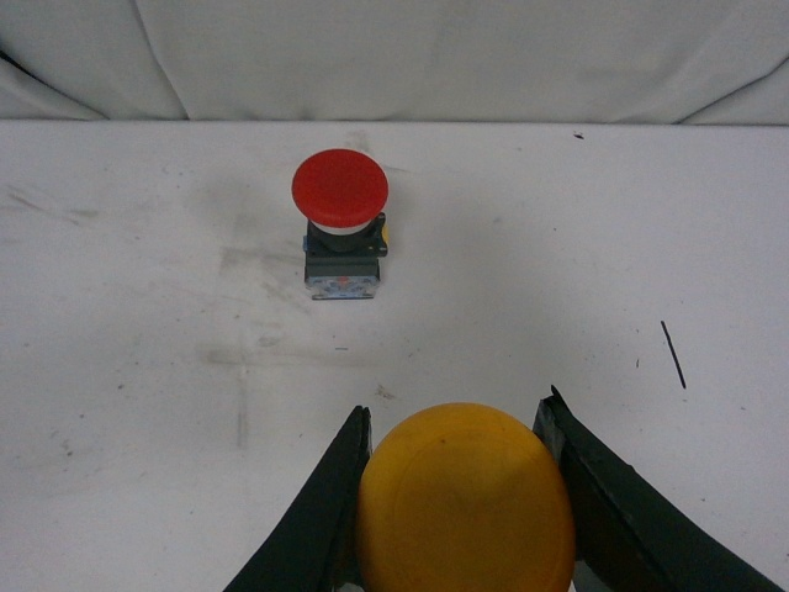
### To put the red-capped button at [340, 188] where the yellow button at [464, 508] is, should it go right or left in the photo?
Right

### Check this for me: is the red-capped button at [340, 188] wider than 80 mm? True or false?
False

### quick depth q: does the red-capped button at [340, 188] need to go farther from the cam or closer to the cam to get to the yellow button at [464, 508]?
Closer

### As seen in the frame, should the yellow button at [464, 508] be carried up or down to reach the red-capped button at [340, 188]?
Up

